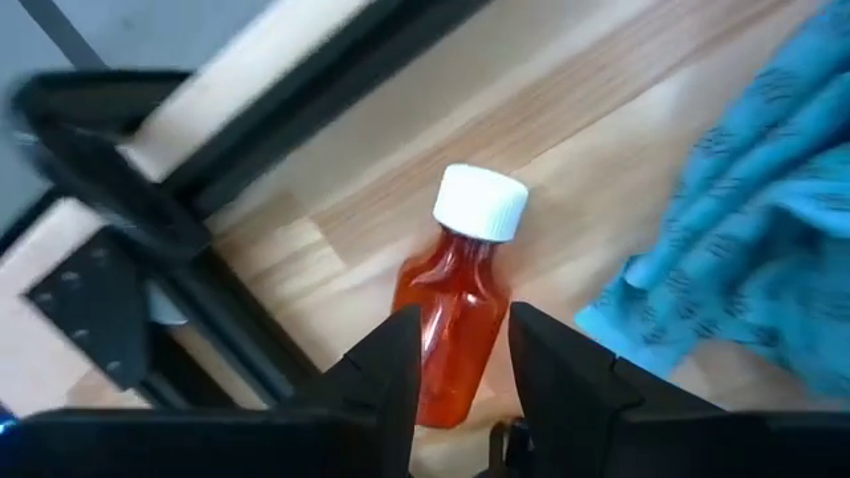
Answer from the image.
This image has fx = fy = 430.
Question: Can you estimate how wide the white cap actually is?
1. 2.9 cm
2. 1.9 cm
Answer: 1

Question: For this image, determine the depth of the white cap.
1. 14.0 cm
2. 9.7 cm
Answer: 1

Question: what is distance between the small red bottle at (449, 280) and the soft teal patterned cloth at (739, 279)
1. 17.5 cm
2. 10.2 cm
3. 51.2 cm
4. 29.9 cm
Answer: 2

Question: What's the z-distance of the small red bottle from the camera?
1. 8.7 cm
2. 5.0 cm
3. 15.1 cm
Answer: 3

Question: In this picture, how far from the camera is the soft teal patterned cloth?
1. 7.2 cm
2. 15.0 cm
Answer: 2

